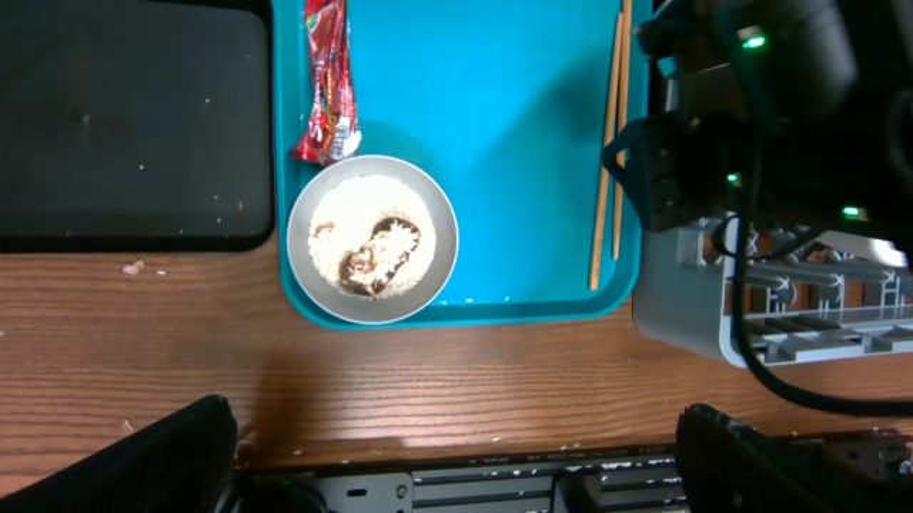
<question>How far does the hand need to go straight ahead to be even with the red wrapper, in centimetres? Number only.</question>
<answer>25</answer>
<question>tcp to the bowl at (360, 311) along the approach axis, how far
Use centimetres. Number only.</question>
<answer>22</answer>
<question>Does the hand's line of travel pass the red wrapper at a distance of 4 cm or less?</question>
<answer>no</answer>
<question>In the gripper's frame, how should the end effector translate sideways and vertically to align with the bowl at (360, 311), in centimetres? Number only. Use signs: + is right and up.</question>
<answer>(-7, -11)</answer>
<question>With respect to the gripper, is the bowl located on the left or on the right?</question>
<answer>left</answer>
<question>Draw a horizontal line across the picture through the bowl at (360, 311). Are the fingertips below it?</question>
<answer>yes</answer>
